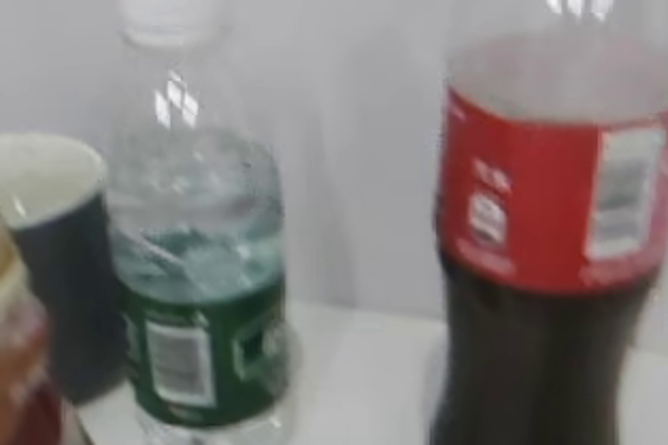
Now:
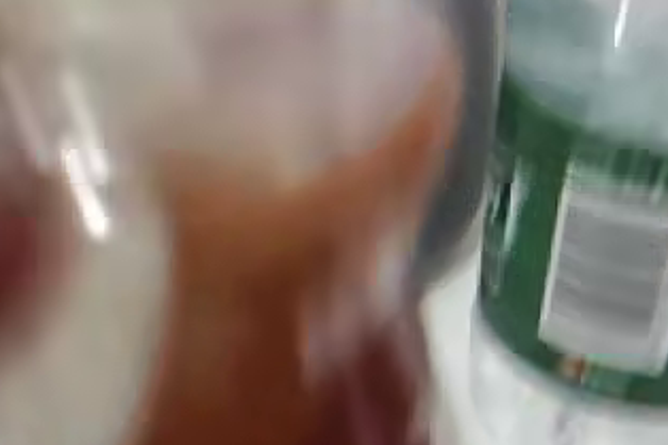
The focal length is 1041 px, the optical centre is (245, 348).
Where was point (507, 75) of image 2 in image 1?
[116, 274]
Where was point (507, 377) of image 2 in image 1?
[150, 422]
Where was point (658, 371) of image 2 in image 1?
[213, 404]
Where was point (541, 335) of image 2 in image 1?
[158, 396]
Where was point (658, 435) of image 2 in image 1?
[223, 437]
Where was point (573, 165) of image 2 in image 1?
[148, 313]
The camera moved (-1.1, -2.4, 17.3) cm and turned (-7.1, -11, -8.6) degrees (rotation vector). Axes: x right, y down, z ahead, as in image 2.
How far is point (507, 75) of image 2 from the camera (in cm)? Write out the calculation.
Match in image 1: (116, 274)
Lens distortion: small
Corrected for the turn = (116, 274) rotated by (7.1, 11, 8.6) degrees = (338, 139)
Parallax in x = 338 - 507 = -169 px
Pixels from centre = 338 - 245 = 93 px
Depth = (focal length * move right - pixels from centre * move ahead) / parallax = (1041 * (-1.1) - 93 * 17.3) / (-169) = (-1145.1 - 1608.9) / (-169) = -2754 / (-169) = 16.3 cm
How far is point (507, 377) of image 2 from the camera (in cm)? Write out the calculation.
Match in image 1: (150, 422)
Lens distortion: small
Corrected for the turn = (150, 422) rotated by (7.1, 11, 8.6) degrees = (350, 293)
Parallax in x = 350 - 507 = -157 px
Pixels from centre = 350 - 245 = 105 px
Depth = (focal length * move right - pixels from centre * move ahead) / parallax = (1041 * (-1.1) - 105 * 17.3) / (-157) = (-1145.1 - 1816.5) / (-157) = -2961.6 / (-157) = 18.9 cm
